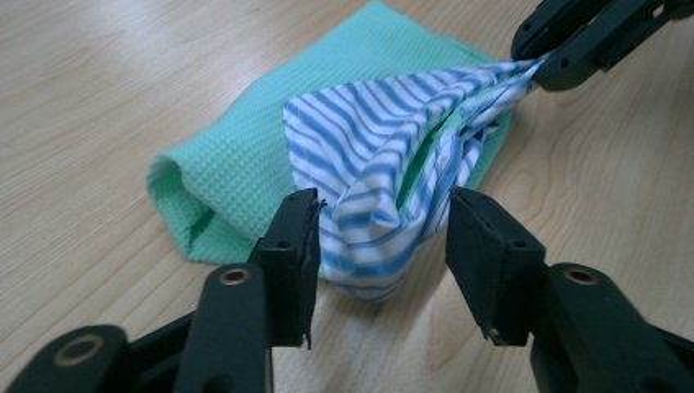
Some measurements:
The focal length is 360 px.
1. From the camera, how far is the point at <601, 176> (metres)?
Close to 0.161 m.
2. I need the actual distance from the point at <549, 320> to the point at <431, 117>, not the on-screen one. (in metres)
roughly 0.097 m
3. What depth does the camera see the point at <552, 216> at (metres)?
Maybe 0.151 m.
